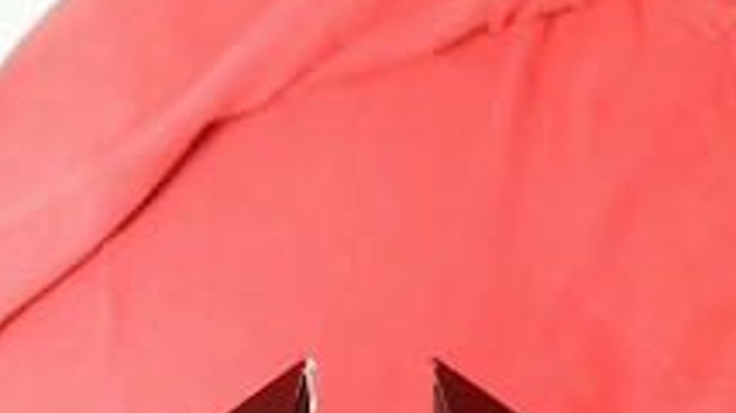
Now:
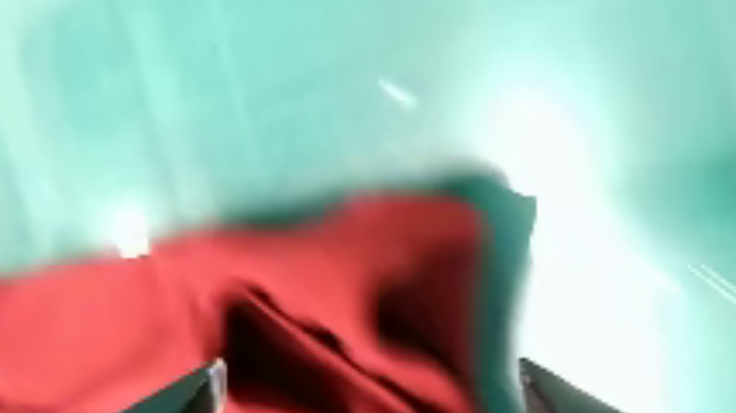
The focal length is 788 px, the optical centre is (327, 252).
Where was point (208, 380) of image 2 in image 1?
on the gripper
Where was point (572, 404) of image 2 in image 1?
on the gripper
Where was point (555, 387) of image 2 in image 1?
on the gripper
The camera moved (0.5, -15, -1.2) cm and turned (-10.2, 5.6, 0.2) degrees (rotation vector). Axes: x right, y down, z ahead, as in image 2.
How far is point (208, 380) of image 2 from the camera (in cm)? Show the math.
Same point in image 1: it moves with the camera, so can't triangulate
Depth by eye ≈ 15.4 cm
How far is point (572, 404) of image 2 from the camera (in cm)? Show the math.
Same point in image 1: it moves with the camera, so can't triangulate
Depth by eye ≈ 13.4 cm
